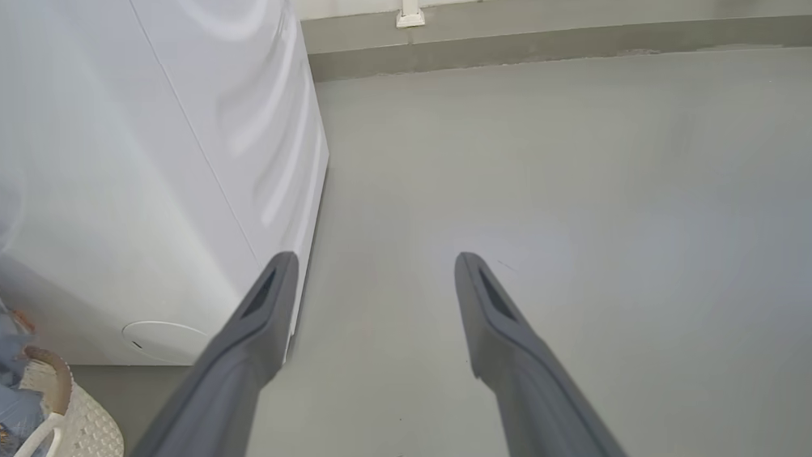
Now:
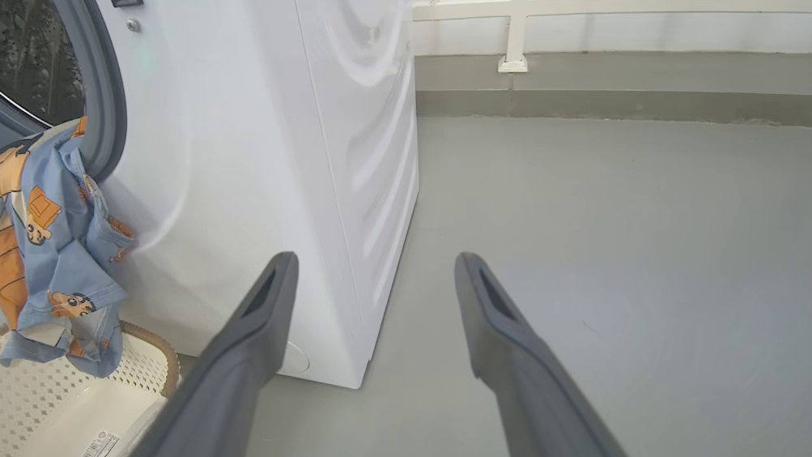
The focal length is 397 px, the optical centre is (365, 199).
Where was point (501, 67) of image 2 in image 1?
[399, 22]
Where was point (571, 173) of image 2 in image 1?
[476, 120]
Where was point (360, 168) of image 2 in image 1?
[241, 132]
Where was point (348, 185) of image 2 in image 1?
[226, 151]
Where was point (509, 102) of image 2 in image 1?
[412, 57]
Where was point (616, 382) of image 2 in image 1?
[530, 310]
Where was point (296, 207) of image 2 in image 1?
[152, 179]
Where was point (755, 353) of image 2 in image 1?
[650, 262]
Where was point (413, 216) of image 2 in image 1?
[327, 182]
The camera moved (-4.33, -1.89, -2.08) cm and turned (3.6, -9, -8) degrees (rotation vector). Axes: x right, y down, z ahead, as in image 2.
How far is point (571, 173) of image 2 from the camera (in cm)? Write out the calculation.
Same point in image 1: (476, 120)
Lens distortion: small
With the camera's turn undone = (476, 120) rotated by (-3.6, 9, 8) degrees = (554, 163)
Disparity in x = 554 − 571 = -17 px
Pixels from centre = 554 − 365 = 189 px
Depth = (focal length × move right − pixels from centre × move ahead) ÷ disparity = (397 × (-4.33) − 189 × (-2.08)) ÷ (-17) = (-1719.01 − (-393.12)) ÷ (-17) = -1325.89 ÷ (-17) = 78.0 cm
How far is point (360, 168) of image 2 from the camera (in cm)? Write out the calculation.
Same point in image 1: (241, 132)
Lens distortion: small
With the camera's turn undone = (241, 132) rotated by (-3.6, 9, 8) degrees = (316, 148)
Disparity in x = 316 − 360 = -44 px
Pixels from centre = 316 − 365 = -49 px
Depth = (focal length × move right − pixels from centre × move ahead) ÷ disparity = (397 × (-4.33) − (-49) × (-2.08)) ÷ (-44) = (-1719.01 − 101.92) ÷ (-44) = -1820.93 ÷ (-44) = 41.4 cm
